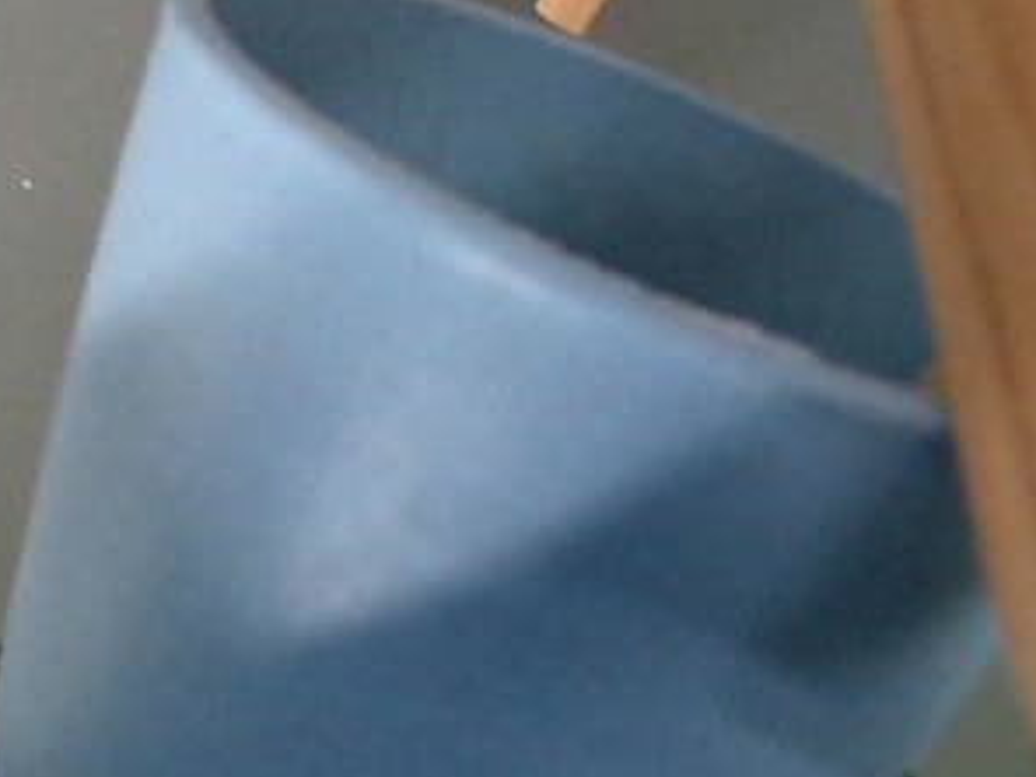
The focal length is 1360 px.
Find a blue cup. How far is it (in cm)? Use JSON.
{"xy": [498, 600], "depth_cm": 8.4}
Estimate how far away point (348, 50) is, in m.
0.134
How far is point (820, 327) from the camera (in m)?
0.142
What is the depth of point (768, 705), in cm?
9.0
